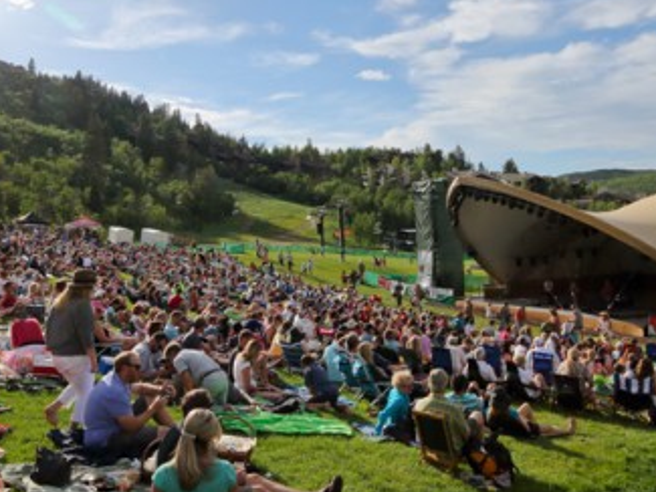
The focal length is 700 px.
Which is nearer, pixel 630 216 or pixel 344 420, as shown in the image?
pixel 344 420

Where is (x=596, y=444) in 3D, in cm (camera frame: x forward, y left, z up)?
(872, -331, -243)

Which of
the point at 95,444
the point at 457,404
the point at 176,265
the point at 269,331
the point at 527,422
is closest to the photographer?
the point at 95,444

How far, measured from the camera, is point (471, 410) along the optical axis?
796 centimetres

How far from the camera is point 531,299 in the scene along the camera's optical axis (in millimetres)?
37841

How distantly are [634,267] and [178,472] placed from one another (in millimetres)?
39461

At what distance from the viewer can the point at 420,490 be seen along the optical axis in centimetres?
638

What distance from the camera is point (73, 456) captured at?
6262 mm

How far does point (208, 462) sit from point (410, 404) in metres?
4.57

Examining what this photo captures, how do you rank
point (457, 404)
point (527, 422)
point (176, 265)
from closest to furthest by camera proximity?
point (457, 404), point (527, 422), point (176, 265)

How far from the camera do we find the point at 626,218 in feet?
113

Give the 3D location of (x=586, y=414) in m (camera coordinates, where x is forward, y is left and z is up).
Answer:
(10.91, -4.00, -2.59)

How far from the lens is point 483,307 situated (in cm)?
3308

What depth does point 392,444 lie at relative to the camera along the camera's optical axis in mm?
8057

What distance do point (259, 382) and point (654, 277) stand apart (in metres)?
34.9

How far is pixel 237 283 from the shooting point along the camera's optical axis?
103ft

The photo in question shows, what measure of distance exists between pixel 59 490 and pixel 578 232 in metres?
36.9

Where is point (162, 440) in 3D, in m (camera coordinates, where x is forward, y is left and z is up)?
(5.56, 1.28, -1.50)

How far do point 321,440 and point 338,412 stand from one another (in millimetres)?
1925

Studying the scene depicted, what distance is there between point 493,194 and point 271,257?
1023 inches

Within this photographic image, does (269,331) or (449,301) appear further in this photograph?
(449,301)

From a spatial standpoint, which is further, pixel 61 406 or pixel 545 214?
pixel 545 214

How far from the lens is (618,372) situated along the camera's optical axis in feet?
35.4
